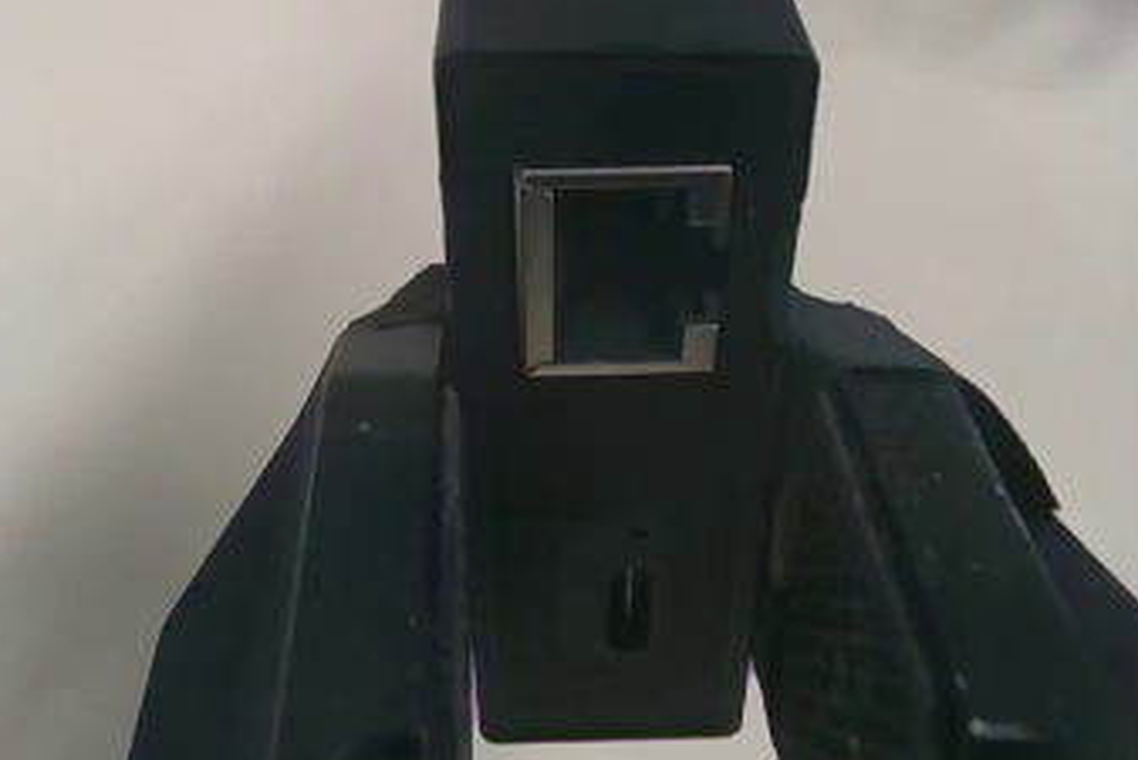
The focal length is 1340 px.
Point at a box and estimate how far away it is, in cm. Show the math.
Pixel: (623, 268)
Opposite edges: (450, 258), (791, 258)
Span in the image = 791 - 450 = 341 px
Physical span ~ 1.9 cm
Distance from the camera = focal length * physical span / span in the image = 1340 * 1.9 / 341 = 7.5 cm
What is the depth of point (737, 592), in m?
0.08
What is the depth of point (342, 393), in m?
0.08
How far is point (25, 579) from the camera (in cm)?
17.1
